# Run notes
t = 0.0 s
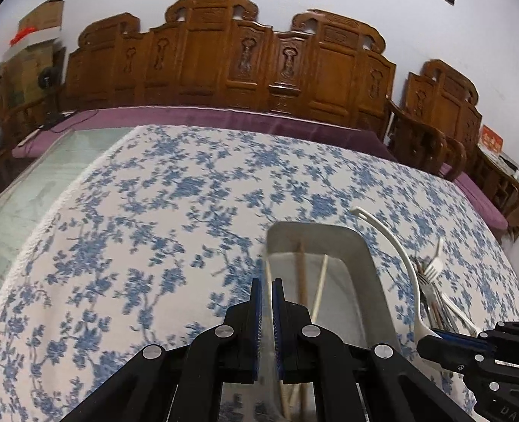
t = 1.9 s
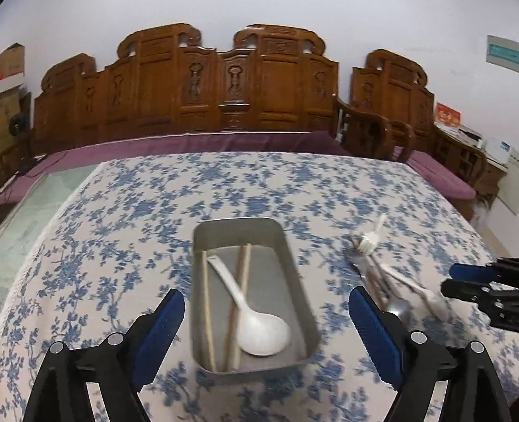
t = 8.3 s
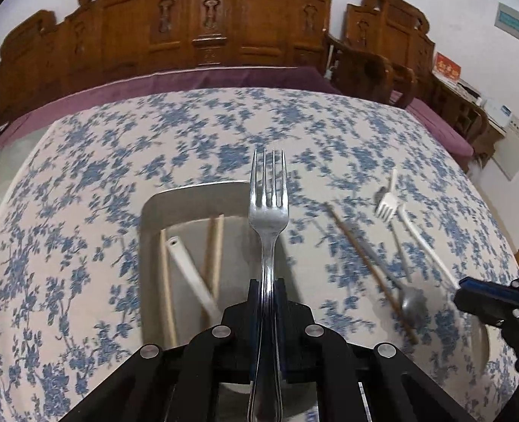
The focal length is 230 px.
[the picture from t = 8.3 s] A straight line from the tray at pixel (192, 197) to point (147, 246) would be 0.07 m long.
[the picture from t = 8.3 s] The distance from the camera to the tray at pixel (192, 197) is 0.23 m.
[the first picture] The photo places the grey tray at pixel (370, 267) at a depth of 0.24 m.
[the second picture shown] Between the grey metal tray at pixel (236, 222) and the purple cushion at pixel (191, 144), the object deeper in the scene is the purple cushion.
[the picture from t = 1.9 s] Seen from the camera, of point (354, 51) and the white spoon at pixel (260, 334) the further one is point (354, 51).
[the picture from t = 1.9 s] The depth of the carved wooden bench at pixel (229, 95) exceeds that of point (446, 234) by 0.75 m.
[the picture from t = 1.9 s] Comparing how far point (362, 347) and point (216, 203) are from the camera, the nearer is point (362, 347).
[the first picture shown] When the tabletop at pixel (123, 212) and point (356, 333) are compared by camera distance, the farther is the tabletop at pixel (123, 212).
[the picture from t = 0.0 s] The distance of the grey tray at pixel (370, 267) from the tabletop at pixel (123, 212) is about 0.35 m.
